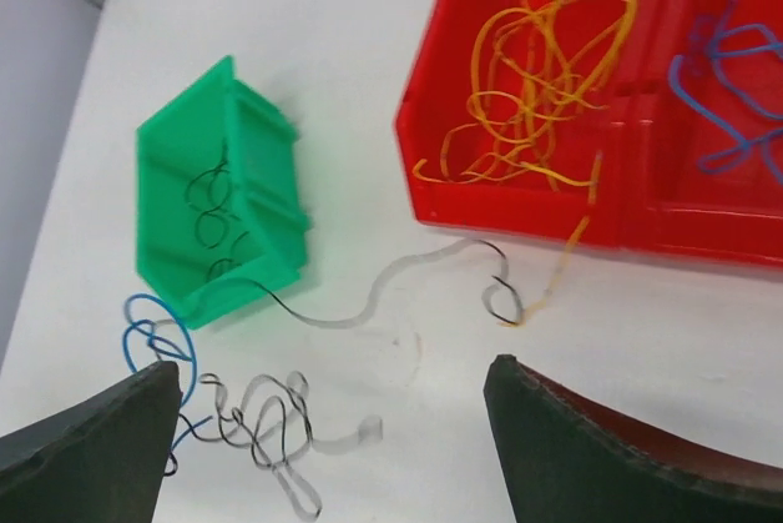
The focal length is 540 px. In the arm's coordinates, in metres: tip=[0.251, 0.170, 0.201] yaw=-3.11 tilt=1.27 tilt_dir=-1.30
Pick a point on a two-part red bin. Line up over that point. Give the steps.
Two-part red bin: at (727, 217)
Where the gripper would land: (540, 421)
Gap right in the picture ≈ 0.100 m
Gap up in the picture ≈ 0.075 m
Picture right, in the arm's axes = (cos(yaw), sin(yaw)) = (cos(-3.11), sin(-3.11)) = (-1.000, -0.032)
Picture up, in the arm's axes = (-sin(yaw), cos(yaw)) = (0.032, -1.000)
Move = gap right × picture right + gap up × picture up = 0.100 × (-1.000, -0.032) + 0.075 × (0.032, -1.000) = (-0.098, -0.078) m
Goal = tip + move = (0.251, 0.170) + (-0.098, -0.078) = (0.153, 0.092) m
Length of the move = √((-0.098)² + (-0.078)²) = 0.125 m
Lined up before the move (within 0.02 m)? 0.125 ≥ 0.02, so no
